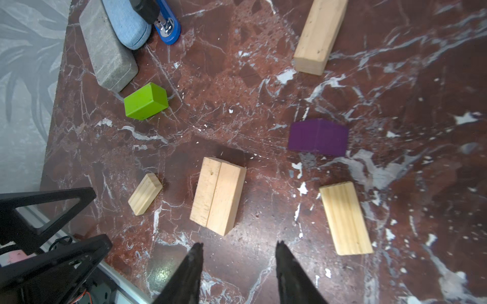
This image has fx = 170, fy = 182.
How far is the paired bricks from the closed-fingertip point along each camera axis (x right, y up, z forward)? Report x, y, z in cm, measured from the fingertips.
-2.1, 0.5, 10.4
